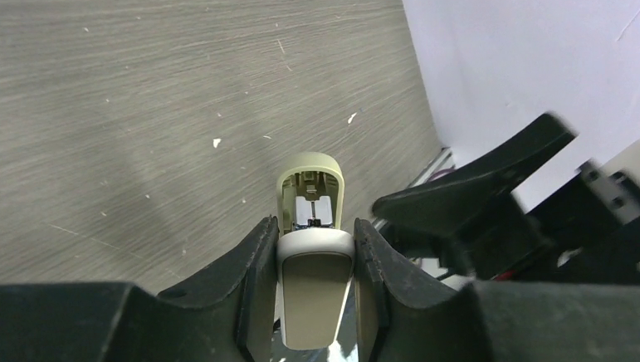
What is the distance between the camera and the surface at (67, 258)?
23.9 centimeters, roughly.
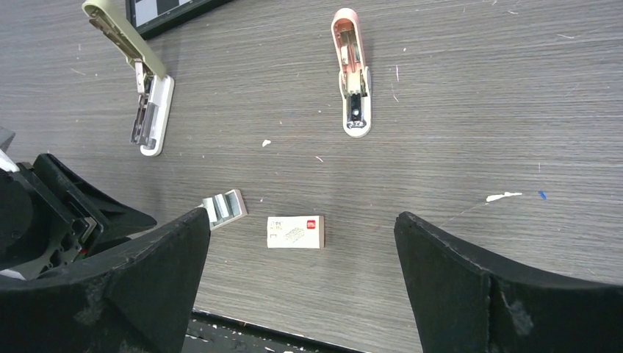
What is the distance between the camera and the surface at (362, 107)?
30.5 centimeters, roughly.
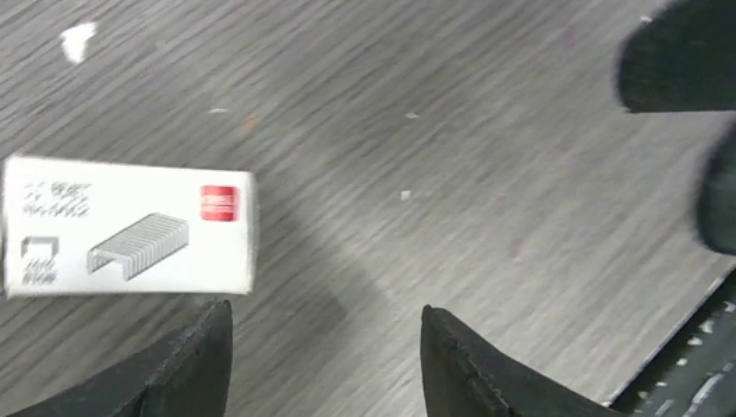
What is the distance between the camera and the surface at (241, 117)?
16.1 centimeters, roughly.
